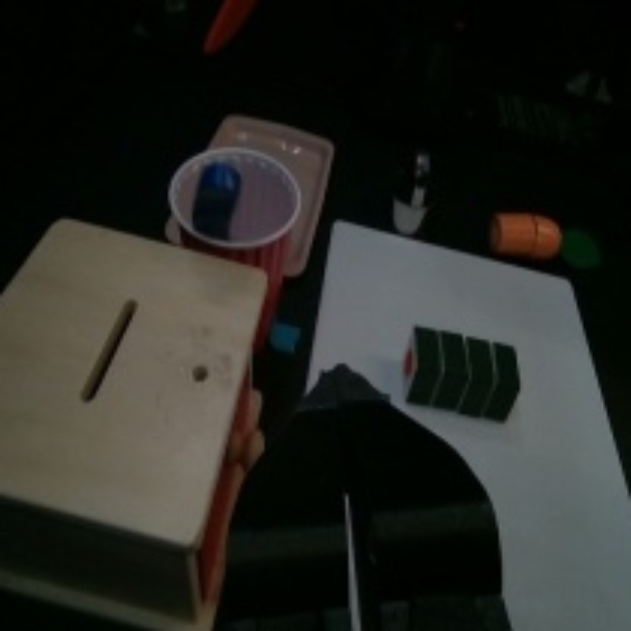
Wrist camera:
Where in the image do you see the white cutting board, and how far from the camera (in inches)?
<557, 506>, 14 inches
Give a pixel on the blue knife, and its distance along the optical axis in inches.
This image doesn't seem to have a blue knife in it.
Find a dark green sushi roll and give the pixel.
<473, 374>
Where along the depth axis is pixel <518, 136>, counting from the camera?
In this image, the depth of pixel <518, 136> is roughly 27 inches.
